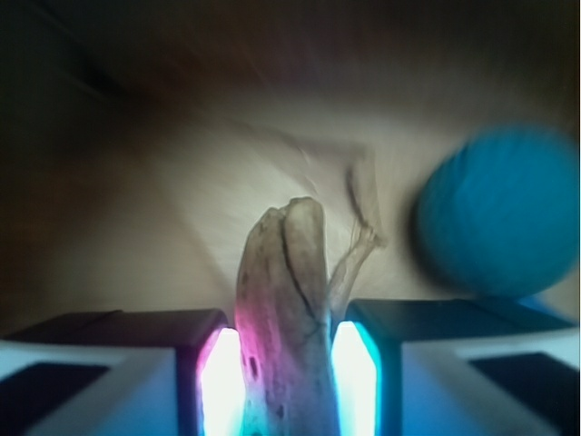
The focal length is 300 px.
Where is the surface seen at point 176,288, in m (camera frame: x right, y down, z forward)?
(-0.029, 0.019, 0.088)

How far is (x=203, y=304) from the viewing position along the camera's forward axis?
8.7cm

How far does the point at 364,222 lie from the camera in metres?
0.092

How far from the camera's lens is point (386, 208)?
92 millimetres

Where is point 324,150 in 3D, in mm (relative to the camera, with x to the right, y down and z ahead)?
(16, -24, 98)

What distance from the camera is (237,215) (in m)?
0.093

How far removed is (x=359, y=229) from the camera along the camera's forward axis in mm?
91

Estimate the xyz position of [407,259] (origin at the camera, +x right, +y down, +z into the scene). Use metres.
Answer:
(0.039, 0.011, 0.088)

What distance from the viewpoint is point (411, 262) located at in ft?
0.289

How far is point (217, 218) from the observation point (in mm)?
93

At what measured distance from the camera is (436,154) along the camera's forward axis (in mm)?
96

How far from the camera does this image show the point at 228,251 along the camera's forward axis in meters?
0.090
